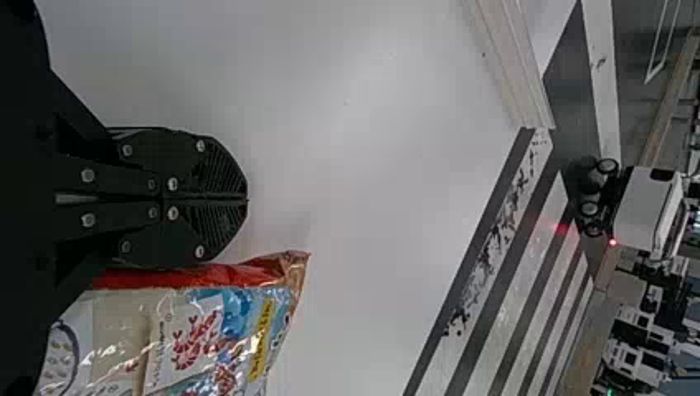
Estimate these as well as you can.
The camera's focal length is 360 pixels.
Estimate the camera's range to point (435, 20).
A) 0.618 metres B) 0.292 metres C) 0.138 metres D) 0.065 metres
B
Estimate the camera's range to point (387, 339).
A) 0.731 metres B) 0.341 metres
B
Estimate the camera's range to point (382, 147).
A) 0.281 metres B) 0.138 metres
A
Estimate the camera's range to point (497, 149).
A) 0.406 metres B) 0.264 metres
A
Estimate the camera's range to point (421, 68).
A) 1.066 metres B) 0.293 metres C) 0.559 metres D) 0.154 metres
B
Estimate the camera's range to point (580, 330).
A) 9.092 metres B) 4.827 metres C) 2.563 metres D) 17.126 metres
B
